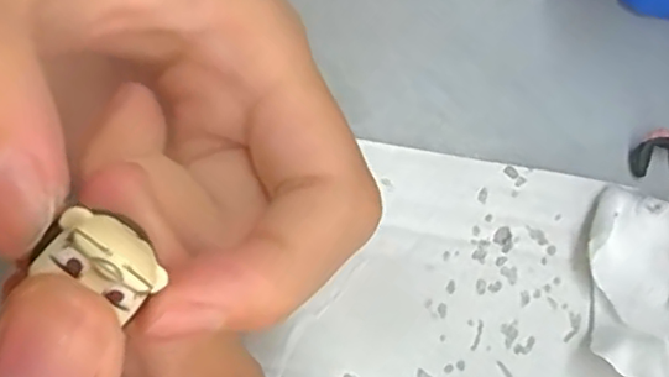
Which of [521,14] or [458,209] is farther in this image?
[521,14]

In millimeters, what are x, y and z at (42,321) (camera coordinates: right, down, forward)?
(-34, 16, 82)

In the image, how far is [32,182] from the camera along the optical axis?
92mm

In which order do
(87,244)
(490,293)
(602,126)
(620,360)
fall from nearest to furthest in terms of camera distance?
(87,244) < (620,360) < (490,293) < (602,126)

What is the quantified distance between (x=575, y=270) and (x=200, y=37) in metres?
0.122

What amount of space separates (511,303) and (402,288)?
0.095ft

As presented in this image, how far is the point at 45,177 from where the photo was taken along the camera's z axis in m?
0.093

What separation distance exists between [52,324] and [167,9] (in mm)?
64

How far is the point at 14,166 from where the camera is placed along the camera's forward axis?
92 millimetres

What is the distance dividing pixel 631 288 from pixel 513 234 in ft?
0.106

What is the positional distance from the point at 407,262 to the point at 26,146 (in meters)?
0.121

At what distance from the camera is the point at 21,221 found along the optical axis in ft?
0.304

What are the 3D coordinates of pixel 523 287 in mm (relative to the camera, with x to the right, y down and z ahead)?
(50, 26, 192)

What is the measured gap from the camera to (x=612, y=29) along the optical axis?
222mm

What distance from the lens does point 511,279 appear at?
19.2 cm

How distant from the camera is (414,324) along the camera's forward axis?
0.188 metres

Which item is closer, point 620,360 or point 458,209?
point 620,360

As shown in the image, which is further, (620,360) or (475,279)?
(475,279)

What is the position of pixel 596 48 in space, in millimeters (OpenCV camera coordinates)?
(80, -43, 220)

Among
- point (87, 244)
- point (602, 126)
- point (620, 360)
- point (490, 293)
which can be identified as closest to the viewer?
point (87, 244)

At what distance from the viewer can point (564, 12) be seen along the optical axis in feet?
0.737

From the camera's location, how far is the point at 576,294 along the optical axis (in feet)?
0.629

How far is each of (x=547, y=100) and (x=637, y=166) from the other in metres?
0.032
